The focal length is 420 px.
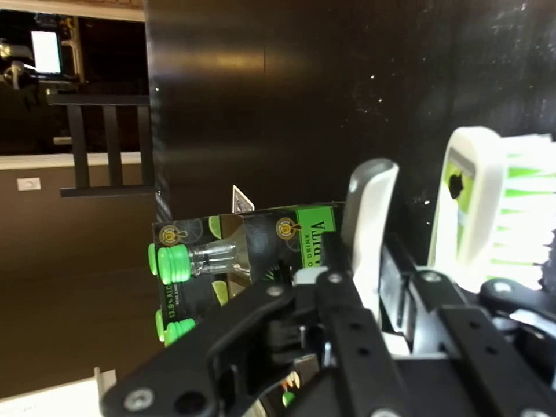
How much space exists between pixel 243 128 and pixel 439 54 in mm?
365

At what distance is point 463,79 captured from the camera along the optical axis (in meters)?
0.251

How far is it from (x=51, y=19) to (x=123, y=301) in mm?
2935

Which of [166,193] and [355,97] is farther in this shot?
[166,193]

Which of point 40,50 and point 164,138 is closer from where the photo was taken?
point 164,138

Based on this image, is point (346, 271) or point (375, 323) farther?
point (346, 271)

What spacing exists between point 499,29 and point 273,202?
33.6cm

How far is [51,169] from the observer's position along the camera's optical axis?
7.830ft

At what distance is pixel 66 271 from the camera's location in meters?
2.606

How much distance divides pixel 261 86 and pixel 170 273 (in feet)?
1.009

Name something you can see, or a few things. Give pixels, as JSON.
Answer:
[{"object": "bristles", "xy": [533, 209]}]

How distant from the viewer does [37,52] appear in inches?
155.06

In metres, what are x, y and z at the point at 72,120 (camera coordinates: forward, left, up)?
(1.611, 0.768, 0.331)

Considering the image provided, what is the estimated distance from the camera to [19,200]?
2.372 meters

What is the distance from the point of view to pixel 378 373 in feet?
0.262

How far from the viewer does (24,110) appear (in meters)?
4.448

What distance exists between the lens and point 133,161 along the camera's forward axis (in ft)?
8.630

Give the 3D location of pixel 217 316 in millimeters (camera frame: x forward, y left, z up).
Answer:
(109, 15, -28)
